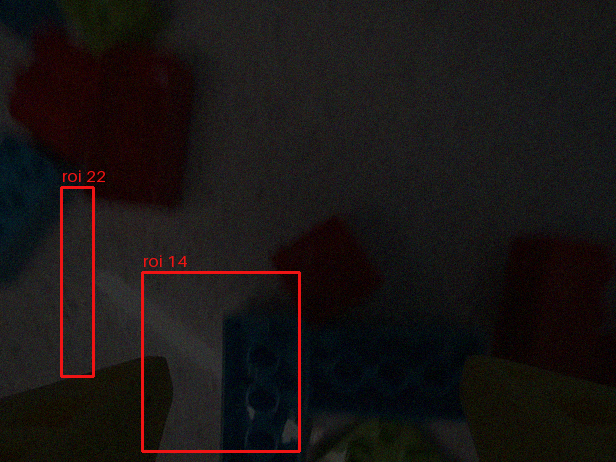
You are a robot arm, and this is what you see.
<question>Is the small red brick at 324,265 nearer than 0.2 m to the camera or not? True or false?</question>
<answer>true</answer>
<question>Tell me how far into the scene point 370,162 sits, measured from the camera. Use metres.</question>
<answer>0.162 m</answer>
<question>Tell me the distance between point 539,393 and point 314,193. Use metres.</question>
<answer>0.113 m</answer>
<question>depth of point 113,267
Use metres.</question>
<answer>0.172 m</answer>
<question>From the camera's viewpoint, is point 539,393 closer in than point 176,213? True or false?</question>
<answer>true</answer>
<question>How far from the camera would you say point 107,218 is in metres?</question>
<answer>0.173 m</answer>
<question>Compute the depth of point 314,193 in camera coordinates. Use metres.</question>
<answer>0.164 m</answer>
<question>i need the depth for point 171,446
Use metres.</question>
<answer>0.167 m</answer>
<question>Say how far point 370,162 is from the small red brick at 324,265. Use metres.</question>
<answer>0.052 m</answer>
